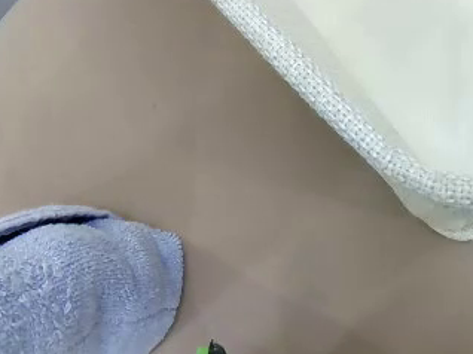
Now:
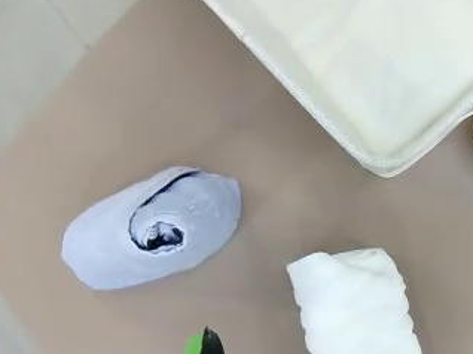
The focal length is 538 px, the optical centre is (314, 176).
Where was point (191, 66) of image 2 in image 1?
[125, 37]
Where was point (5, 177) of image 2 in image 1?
out of view
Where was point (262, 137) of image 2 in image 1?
[229, 157]
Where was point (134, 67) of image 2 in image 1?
[47, 44]
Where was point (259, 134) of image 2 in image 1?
[224, 151]
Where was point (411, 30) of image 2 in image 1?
out of view
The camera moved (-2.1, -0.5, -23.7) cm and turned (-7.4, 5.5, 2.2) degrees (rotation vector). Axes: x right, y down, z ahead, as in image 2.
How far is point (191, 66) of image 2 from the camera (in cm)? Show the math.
Match in image 1: (125, 37)
Lens distortion: too large to triangulate
Depth: about 50.6 cm
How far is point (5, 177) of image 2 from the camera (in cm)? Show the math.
Match in image 1: out of view, so can't triangulate
Depth: about 53.9 cm
